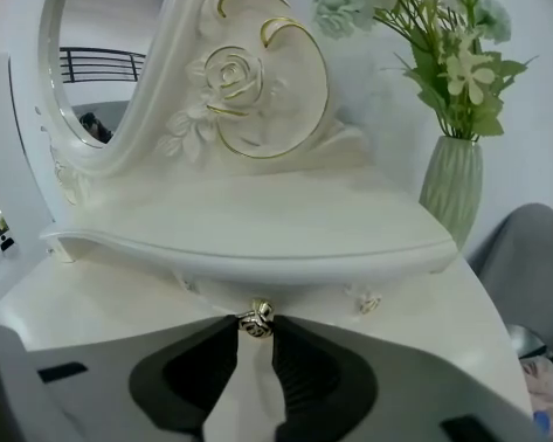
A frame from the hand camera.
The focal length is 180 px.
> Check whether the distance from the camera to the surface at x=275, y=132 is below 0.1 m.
No.
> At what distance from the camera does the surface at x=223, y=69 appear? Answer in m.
0.128 m.
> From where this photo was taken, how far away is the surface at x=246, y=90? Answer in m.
0.132 m.
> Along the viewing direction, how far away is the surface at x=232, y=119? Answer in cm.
15.6 cm.
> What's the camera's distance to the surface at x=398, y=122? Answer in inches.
5.3 in.
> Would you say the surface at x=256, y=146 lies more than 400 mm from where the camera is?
No.
